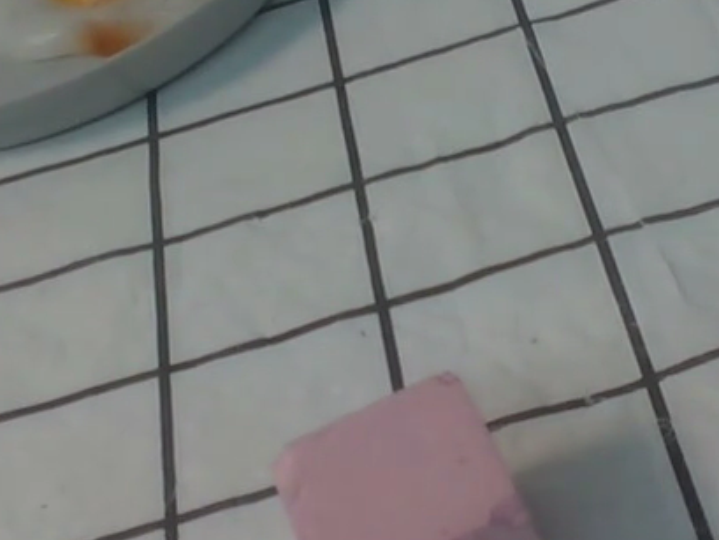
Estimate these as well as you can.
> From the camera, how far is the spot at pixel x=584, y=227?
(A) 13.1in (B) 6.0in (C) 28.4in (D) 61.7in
A
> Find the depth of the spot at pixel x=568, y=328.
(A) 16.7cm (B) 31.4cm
B
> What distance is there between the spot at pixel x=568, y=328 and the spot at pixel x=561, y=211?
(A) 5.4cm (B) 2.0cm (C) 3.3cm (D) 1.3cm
C
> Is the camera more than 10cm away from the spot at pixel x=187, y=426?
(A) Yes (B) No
A
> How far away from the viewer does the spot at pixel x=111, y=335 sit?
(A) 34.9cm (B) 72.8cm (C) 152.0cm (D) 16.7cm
A
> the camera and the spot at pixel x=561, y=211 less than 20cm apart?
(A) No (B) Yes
A
